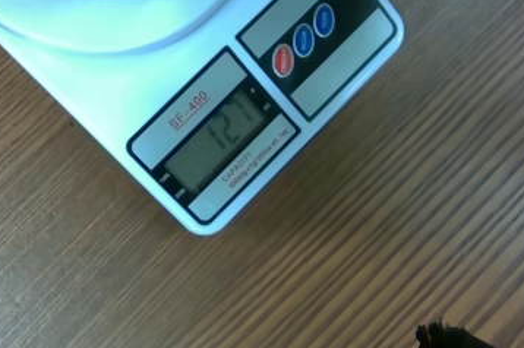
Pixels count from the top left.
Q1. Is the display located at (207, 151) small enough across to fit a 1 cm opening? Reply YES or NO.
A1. NO

